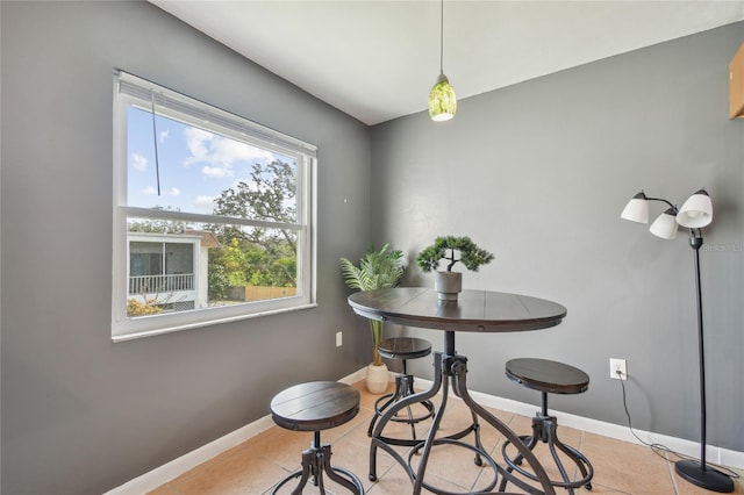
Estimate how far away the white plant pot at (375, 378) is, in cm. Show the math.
Edges: (373, 363), (373, 394)
True span ≈ 27.5 cm
Span in pixels = 394 − 363 = 31 px
Focal length ≈ 320 px
Depth = focal length × true span ÷ span in pixels = 320 × 27.5 ÷ 31 = 283.9 cm
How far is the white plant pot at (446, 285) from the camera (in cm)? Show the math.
Edges: (448, 271), (448, 301)
True span ≈ 14.7 cm
Span in pixels = 301 − 271 = 30 px
Depth = focal length × true span ÷ span in pixels = 320 × 14.7 ÷ 30 = 156.8 cm
